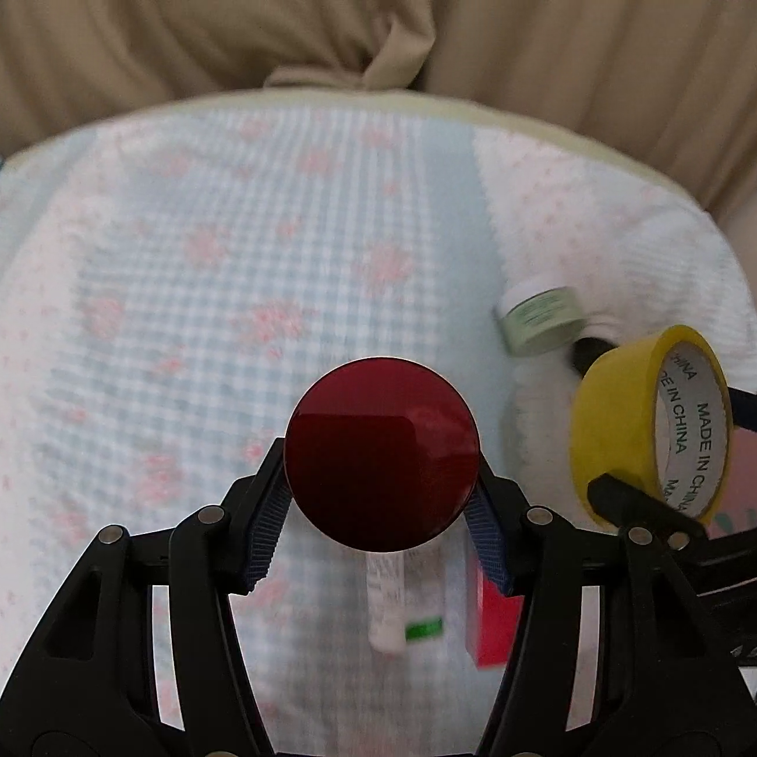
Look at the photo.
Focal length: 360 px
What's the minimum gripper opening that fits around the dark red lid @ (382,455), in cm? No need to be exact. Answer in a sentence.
Measured across, the dark red lid @ (382,455) comes to 5 cm.
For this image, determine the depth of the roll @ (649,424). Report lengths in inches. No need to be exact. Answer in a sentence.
The roll @ (649,424) has a depth from the camera of 4 in.
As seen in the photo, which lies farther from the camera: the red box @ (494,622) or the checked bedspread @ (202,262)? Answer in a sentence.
Of the pair the red box @ (494,622) and the checked bedspread @ (202,262), the one farther out is the checked bedspread.
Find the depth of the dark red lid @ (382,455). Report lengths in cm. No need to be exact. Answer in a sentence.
Seen from the camera, the dark red lid @ (382,455) lies at a depth of 9 cm.
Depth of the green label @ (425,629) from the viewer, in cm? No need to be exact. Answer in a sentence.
In camera coordinates, the green label @ (425,629) has a depth of 21 cm.
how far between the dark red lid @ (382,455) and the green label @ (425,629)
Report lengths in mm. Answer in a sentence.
The distance separating the dark red lid @ (382,455) and the green label @ (425,629) is roughly 219 mm.
